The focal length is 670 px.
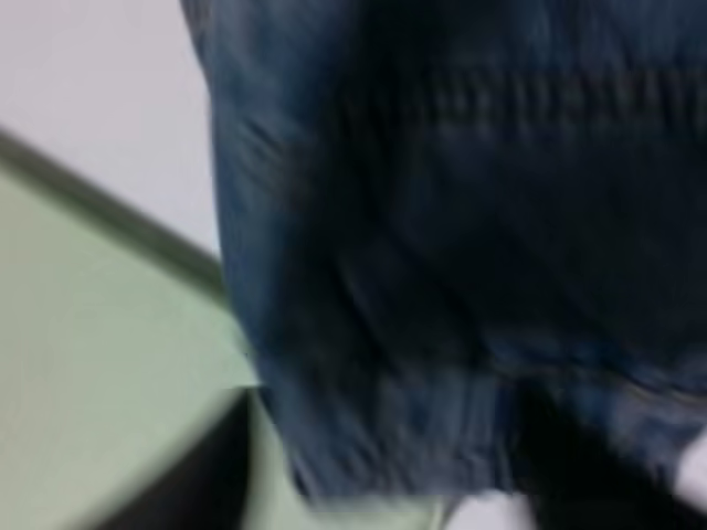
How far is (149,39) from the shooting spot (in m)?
0.183
